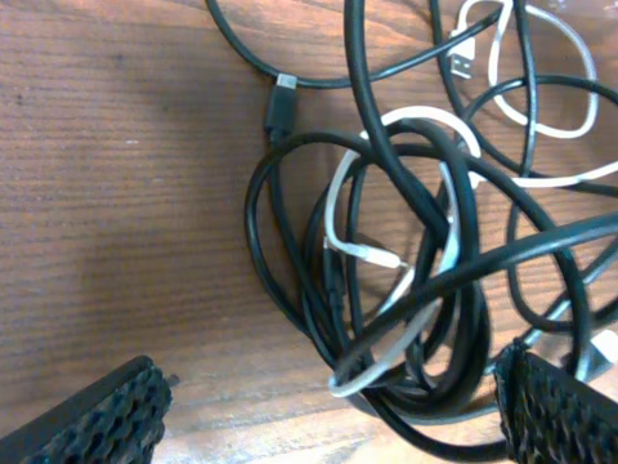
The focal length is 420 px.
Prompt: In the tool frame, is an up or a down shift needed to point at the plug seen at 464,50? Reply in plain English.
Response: In the gripper's own frame, the vertical direction toward the plug seen at 464,50 is up.

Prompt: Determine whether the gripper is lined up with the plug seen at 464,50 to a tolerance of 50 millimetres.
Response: No

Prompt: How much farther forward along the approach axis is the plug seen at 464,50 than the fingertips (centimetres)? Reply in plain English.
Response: Counting only the direction the gripper points, the plug seen at 464,50 is ahead of the jaw tips by 18.4 centimetres.

